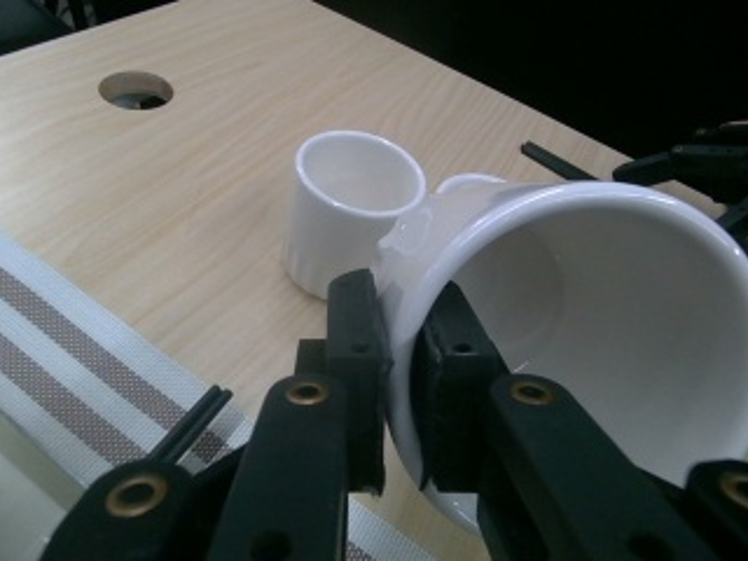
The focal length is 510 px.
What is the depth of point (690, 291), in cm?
10.0
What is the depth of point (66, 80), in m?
0.347
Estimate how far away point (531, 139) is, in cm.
43.4
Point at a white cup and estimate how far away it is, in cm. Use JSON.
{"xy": [361, 185], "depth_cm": 26.9}
